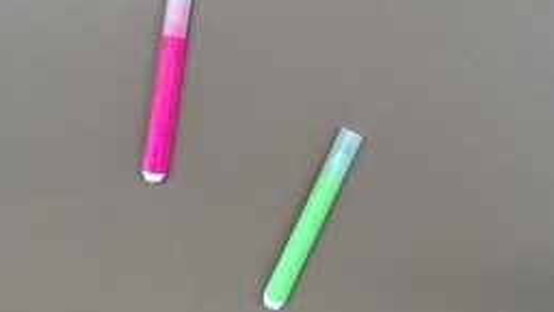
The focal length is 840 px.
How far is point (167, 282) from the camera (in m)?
0.58
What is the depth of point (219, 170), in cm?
56.6
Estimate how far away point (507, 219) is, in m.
0.57
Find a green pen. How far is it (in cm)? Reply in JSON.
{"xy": [314, 219], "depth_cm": 56.1}
